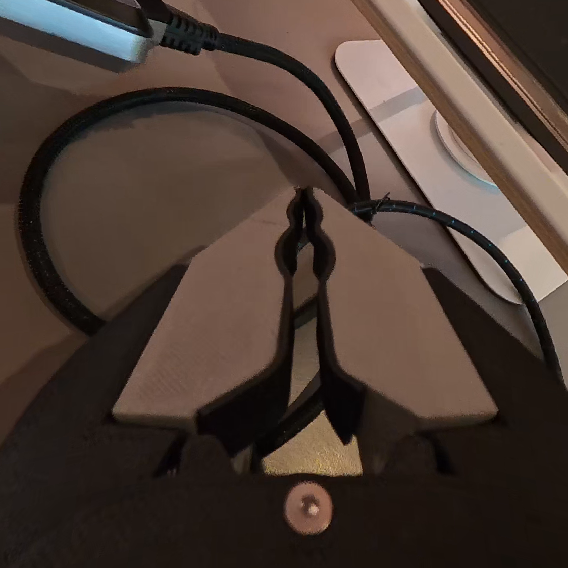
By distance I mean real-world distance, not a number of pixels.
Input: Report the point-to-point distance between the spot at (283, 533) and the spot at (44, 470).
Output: 3.5 centimeters
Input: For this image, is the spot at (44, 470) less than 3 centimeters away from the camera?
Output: nope
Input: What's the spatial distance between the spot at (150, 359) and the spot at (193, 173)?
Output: 14.7 centimeters
